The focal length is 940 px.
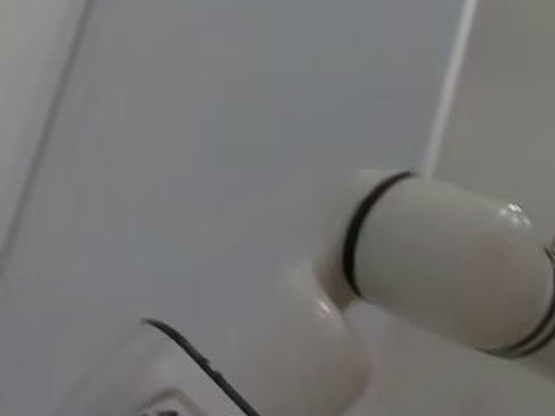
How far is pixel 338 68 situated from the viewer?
965 mm

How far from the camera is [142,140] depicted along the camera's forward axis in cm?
96.6

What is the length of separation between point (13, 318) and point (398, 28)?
48.3 cm

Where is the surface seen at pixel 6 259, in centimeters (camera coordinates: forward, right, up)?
(94.0, -26.8, -5.2)

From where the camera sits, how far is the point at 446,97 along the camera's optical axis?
951mm

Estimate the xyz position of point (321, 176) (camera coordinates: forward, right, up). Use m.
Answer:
(0.931, 0.044, 0.031)

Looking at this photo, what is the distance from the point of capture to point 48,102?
97.8 cm

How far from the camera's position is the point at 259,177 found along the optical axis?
3.078ft

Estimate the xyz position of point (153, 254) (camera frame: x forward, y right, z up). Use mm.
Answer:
(927, -122, -47)

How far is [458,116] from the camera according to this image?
2.080 m

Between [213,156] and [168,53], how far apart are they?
0.127 meters

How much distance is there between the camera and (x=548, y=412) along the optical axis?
1841 mm

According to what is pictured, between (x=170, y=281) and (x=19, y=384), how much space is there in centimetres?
17.3

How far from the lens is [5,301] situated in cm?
92.8

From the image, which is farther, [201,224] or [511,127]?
[511,127]

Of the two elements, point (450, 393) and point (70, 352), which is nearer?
point (70, 352)

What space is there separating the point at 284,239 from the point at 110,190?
18.5 cm

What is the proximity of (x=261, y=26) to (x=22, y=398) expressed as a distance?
44.4cm

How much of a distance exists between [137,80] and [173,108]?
5.0 centimetres

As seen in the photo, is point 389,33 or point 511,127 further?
point 511,127

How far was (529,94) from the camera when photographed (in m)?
2.076
